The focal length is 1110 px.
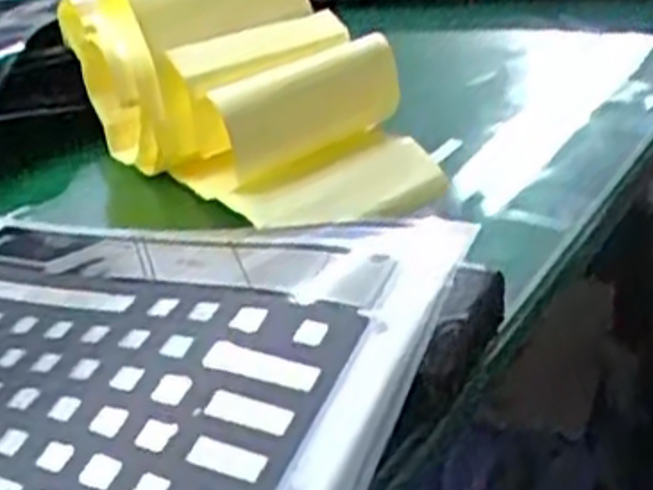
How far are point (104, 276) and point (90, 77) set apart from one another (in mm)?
117

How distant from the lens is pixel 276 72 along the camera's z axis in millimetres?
473

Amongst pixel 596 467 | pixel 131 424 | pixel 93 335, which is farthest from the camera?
pixel 596 467

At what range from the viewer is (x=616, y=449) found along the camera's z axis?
0.894 metres

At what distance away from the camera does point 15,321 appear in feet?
1.375

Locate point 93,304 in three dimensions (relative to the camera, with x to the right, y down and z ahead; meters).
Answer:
(-0.087, 0.023, 0.415)

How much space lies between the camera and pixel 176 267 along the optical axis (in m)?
0.415

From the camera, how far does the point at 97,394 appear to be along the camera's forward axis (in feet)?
1.212

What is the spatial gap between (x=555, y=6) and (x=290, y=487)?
0.344 m

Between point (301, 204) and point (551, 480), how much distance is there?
522 mm

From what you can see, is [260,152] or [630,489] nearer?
[260,152]

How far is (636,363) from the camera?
0.871 m

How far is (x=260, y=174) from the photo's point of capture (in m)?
0.471

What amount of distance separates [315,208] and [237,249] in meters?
0.053

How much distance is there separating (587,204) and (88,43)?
0.753 feet

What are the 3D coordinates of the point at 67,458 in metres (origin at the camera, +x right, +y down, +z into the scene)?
(-0.083, 0.069, 0.352)

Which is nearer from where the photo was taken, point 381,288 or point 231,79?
point 381,288

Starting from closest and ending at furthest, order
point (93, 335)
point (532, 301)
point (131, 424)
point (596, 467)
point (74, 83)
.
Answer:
point (131, 424) → point (93, 335) → point (532, 301) → point (74, 83) → point (596, 467)

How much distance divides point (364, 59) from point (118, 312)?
153 millimetres

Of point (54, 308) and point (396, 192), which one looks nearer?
point (54, 308)

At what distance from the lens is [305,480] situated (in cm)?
33.1

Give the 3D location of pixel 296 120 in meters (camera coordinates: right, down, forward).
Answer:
(-0.013, -0.052, 0.464)

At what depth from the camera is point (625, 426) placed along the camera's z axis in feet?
2.918
